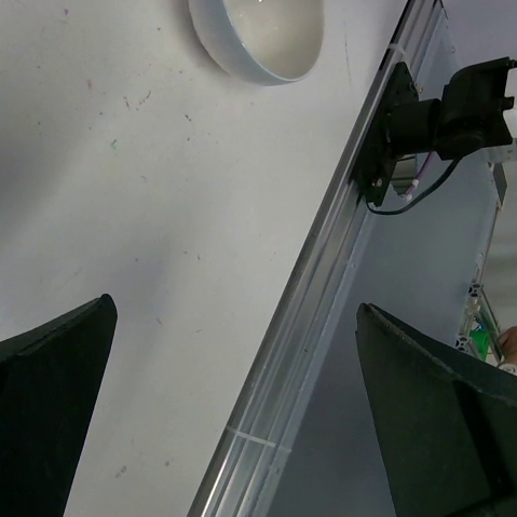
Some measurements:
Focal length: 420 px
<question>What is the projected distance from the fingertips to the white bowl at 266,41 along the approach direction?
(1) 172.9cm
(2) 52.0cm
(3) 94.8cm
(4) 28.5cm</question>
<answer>4</answer>
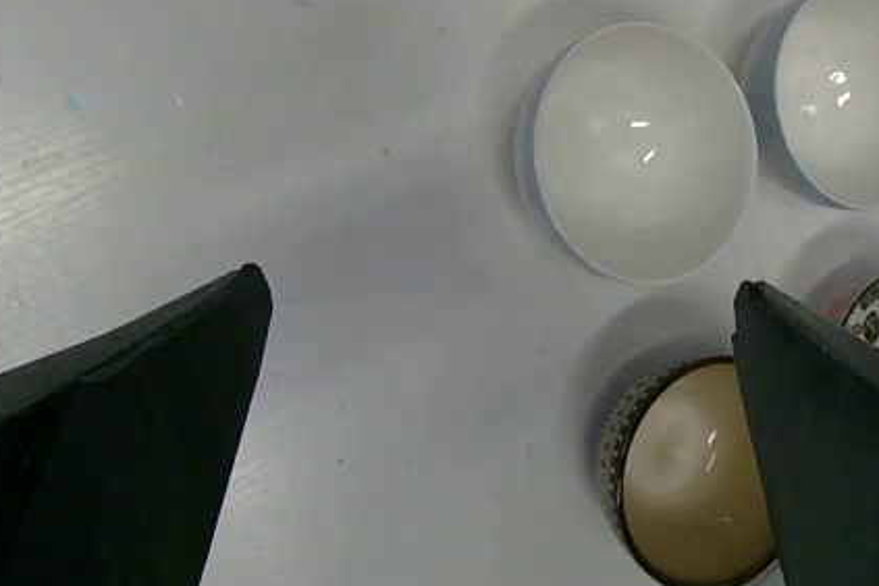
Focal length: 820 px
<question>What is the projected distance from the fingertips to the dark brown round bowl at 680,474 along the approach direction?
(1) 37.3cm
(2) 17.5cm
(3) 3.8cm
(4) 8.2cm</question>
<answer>4</answer>
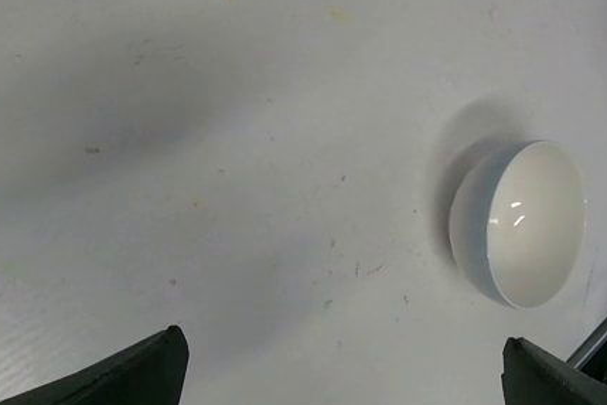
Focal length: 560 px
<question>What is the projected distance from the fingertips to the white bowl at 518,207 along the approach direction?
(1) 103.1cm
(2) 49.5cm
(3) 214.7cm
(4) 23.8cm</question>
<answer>4</answer>
